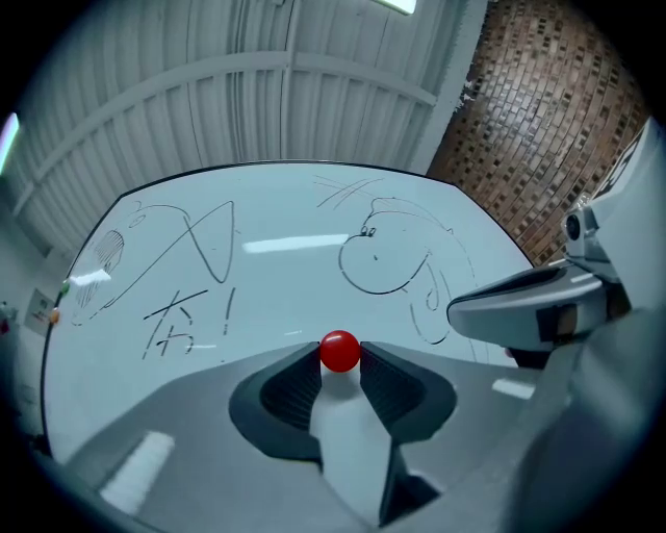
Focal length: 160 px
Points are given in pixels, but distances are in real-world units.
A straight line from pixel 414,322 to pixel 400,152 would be seventy-nine inches long.
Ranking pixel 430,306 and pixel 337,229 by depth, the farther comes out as pixel 337,229.
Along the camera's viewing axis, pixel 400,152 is fifty-eight inches out.
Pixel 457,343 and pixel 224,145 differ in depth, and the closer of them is pixel 457,343.
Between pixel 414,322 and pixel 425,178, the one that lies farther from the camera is pixel 425,178.
